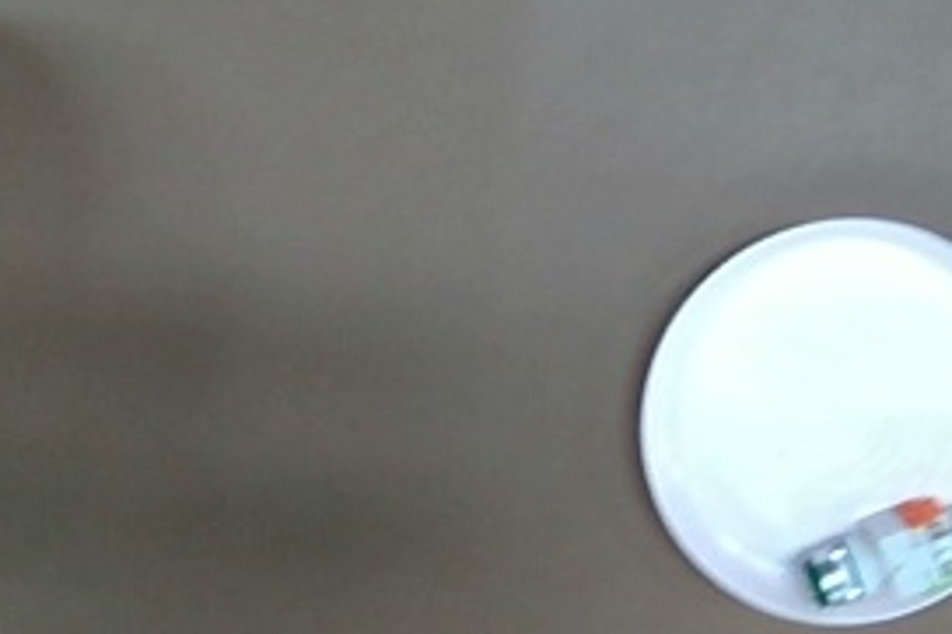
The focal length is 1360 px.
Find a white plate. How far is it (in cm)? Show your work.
Pixel: (855, 369)
Edges: (847, 222), (847, 625)
Size in pixels = 625 - 222 = 403 px
True size ~ 18.3 cm
Distance = focal length * true size / size in pixels = 1360 * 18.3 / 403 = 61.8 cm
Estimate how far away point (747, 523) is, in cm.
63.0
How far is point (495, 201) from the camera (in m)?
0.616
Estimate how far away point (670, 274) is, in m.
0.620
